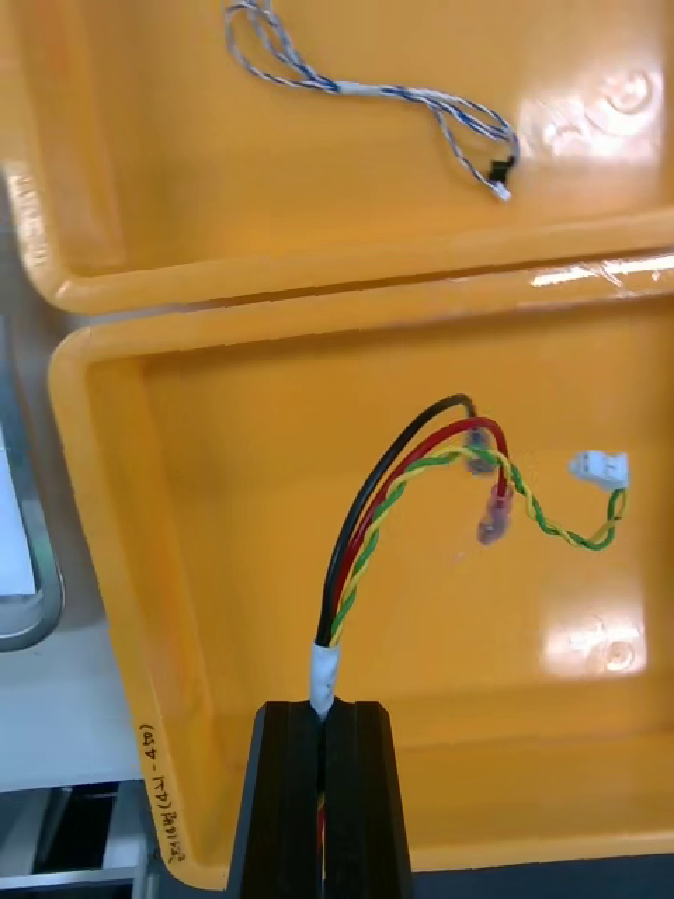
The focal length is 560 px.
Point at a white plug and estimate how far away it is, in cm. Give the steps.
Location: (593, 467)
Edges: (569, 470), (628, 470)
Span in pixels = 628 - 569 = 59 px
Physical span: about 3.2 cm
Depth = focal length * physical span / span in pixels = 560 * 3.2 / 59 = 30.4 cm
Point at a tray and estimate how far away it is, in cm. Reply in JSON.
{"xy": [122, 155], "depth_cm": 27.0}
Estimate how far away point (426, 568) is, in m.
0.323
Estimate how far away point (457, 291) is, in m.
0.224
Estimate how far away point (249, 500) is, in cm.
31.4
